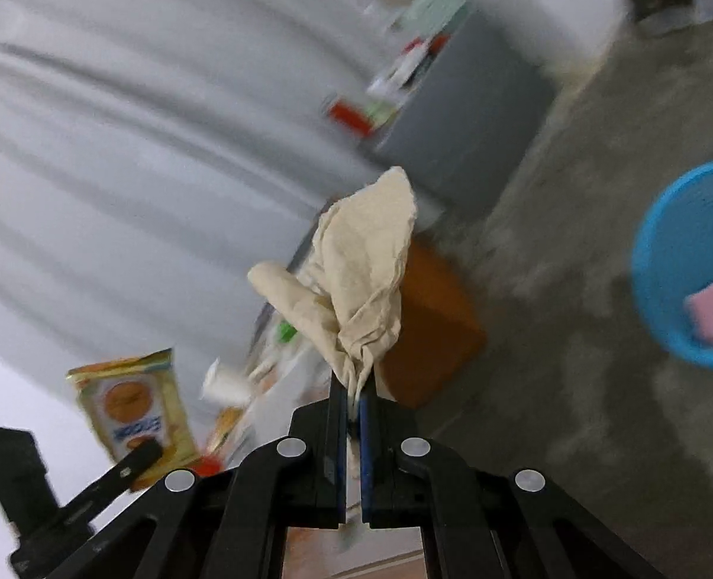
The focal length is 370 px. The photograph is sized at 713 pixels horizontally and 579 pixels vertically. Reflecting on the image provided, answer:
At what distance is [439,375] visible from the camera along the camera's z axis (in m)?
0.867

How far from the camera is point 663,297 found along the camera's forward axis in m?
0.349

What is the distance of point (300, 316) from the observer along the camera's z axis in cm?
13.9

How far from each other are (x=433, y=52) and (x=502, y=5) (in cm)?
30.4

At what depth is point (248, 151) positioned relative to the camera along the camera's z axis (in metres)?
1.085

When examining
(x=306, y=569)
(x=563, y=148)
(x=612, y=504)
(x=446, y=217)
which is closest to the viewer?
(x=306, y=569)

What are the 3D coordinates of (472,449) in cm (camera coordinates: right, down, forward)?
(25.2, 34.6, 71.7)

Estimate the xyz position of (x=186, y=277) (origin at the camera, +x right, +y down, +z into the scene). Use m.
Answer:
(-0.660, -0.047, 1.324)

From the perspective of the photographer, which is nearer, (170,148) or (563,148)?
(563,148)

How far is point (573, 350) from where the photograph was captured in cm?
61.3

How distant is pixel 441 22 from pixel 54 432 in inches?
87.31

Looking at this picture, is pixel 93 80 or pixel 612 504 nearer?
pixel 612 504

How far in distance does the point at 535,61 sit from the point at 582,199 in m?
0.524

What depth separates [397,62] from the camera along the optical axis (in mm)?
971

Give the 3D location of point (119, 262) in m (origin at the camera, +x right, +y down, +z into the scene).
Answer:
(-0.949, -0.109, 1.252)

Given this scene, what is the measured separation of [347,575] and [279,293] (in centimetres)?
20.7

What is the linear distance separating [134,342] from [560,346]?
1.590 metres

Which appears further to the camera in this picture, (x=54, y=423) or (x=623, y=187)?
(x=54, y=423)

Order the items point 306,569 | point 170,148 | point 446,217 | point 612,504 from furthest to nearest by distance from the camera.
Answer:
point 446,217, point 170,148, point 612,504, point 306,569

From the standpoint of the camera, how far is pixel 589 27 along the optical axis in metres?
0.749

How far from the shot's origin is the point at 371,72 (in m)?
1.147

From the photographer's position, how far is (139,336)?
139.8cm

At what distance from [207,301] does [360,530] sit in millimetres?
1303
